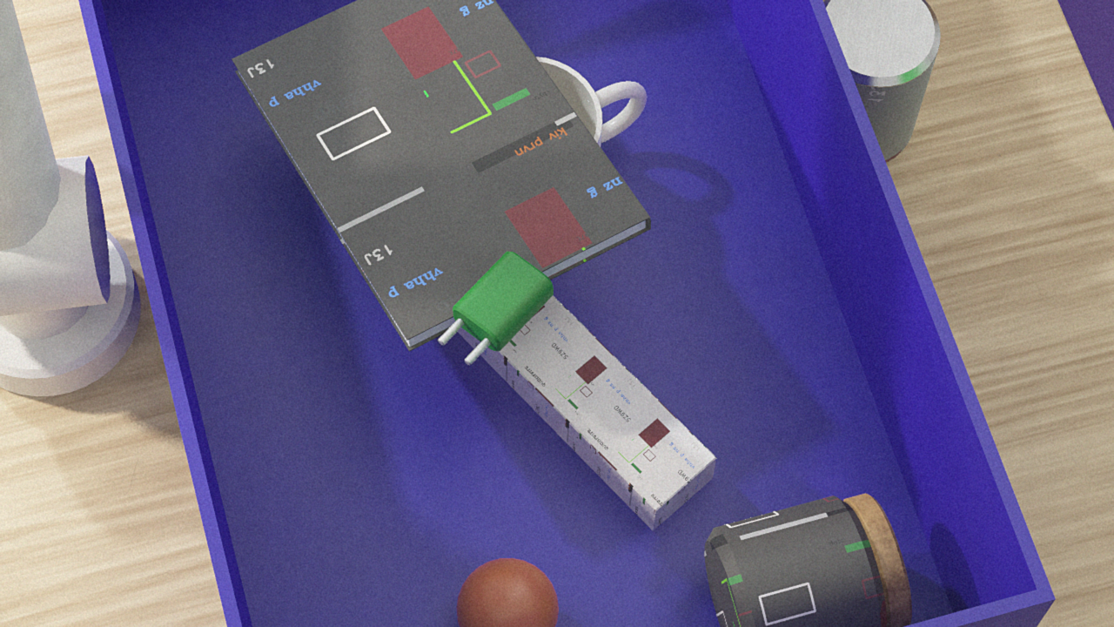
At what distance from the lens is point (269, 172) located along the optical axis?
4.794 ft

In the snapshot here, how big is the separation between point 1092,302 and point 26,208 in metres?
0.634

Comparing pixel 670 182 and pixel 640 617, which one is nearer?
pixel 640 617

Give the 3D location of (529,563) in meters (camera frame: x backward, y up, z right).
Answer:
(-1.316, -0.139, -0.015)

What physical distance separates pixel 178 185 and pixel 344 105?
0.139 metres

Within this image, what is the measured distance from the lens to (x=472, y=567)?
1.357m

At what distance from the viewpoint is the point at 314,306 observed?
142.4 cm

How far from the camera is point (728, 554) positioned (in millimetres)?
1277

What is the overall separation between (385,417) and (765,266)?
24.9 cm

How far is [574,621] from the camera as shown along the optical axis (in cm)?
134.4

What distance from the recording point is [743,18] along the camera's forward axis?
1485 millimetres

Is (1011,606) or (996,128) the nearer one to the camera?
(1011,606)

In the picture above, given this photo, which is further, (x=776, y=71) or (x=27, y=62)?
(x=776, y=71)

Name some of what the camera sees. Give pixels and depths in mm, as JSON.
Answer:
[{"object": "charger", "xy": [500, 304], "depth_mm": 1281}, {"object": "ball", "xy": [507, 596], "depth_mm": 1291}]

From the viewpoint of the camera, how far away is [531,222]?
133.1 centimetres

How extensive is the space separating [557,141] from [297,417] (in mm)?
224

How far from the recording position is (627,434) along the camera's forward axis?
135.5cm

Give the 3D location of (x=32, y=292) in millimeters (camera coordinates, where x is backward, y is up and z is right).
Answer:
(-1304, 12, -289)
